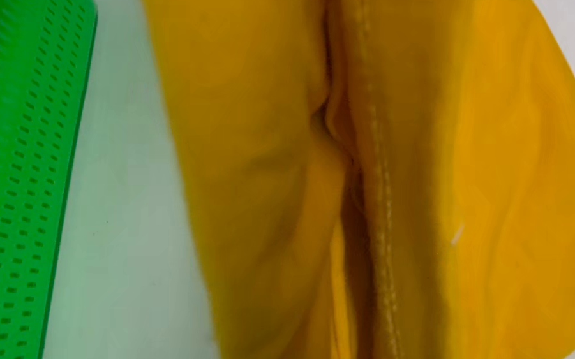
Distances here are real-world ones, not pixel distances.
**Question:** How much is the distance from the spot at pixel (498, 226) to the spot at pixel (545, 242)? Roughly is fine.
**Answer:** 2 centimetres

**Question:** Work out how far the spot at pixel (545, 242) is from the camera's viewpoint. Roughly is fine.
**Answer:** 18 centimetres

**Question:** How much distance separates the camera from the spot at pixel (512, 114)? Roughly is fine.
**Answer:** 20 centimetres

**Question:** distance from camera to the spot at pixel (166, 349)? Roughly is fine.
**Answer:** 27 centimetres

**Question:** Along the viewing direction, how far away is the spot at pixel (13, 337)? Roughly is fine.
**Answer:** 28 centimetres

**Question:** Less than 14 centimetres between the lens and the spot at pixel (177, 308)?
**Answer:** no

